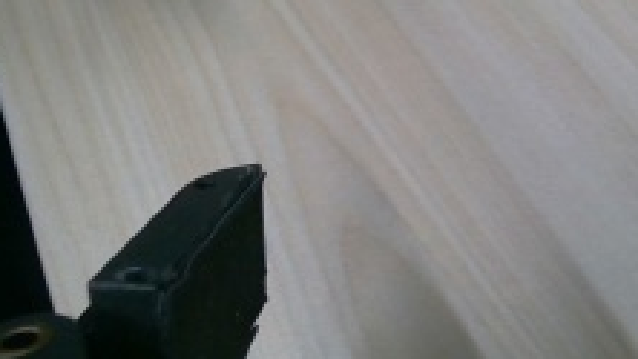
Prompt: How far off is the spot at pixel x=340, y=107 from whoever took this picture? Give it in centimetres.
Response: 15.9 centimetres

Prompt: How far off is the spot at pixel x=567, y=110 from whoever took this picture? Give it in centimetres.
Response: 14.1 centimetres

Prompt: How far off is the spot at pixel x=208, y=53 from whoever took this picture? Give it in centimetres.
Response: 17.8 centimetres

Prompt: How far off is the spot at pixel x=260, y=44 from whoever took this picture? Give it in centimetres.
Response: 17.5 centimetres

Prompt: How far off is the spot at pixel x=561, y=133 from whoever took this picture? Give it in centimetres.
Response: 13.9 centimetres

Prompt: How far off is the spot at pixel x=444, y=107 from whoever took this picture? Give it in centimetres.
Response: 15.0 centimetres

